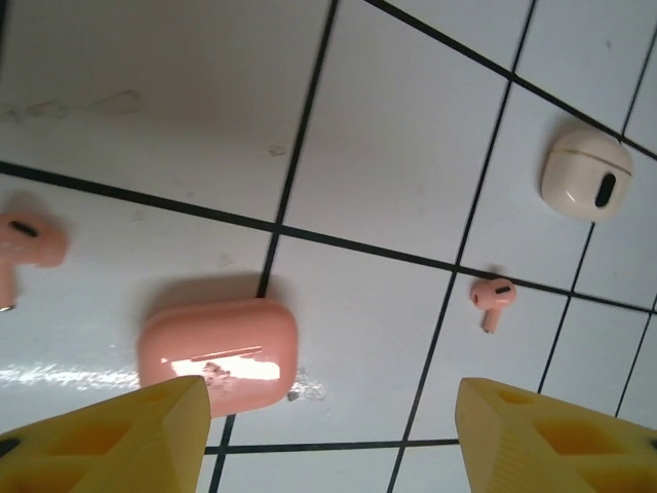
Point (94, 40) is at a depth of 12.9 cm.
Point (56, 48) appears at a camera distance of 12.6 cm.
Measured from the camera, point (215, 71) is 14.6 cm away.
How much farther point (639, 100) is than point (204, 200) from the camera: 9.2 cm.
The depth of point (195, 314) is 14.8 cm.
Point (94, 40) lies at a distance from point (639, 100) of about 29.0 cm.
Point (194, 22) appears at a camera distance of 14.0 cm.
